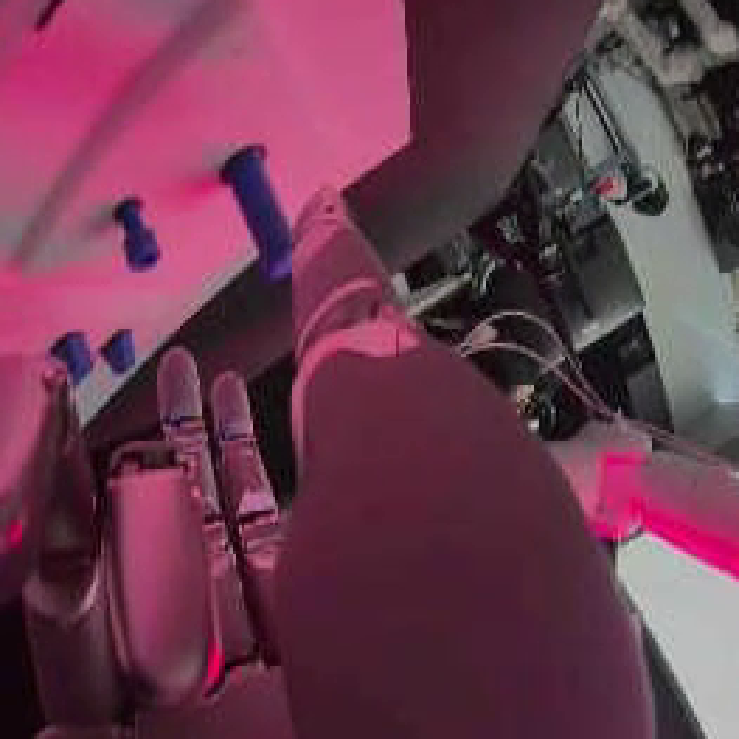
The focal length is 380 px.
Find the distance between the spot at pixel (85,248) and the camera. 12.0 centimeters
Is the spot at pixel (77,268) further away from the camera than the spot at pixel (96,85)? Yep
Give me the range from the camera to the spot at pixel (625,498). 43.2 centimeters
